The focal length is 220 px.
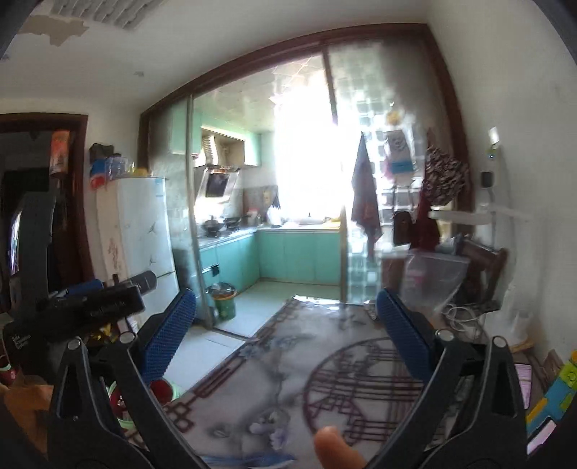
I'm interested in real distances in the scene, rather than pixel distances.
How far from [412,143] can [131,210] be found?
194.4 centimetres

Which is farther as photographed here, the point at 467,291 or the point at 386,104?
the point at 386,104

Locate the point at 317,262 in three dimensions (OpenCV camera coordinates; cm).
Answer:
(40.4, 48.1, 288.0)

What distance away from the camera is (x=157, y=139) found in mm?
1877

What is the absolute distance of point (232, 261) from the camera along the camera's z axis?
2651 millimetres

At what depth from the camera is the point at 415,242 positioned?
1.02 metres

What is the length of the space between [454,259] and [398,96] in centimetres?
102.3

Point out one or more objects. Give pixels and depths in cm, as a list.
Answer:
- bench (274, 379): 43.3 cm

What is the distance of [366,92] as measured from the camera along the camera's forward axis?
3.582ft

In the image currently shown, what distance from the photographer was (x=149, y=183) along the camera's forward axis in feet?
5.04

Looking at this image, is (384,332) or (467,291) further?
(467,291)

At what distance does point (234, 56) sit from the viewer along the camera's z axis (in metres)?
1.34

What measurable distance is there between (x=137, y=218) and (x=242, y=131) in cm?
217.9

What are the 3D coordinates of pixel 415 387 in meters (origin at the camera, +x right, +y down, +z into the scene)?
(0.285, 0.357, 0.332)

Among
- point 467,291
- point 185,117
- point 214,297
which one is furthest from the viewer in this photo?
point 214,297

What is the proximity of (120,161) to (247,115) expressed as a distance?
72.60 inches

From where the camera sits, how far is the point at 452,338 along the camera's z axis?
0.218 ft

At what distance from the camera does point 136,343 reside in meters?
0.07
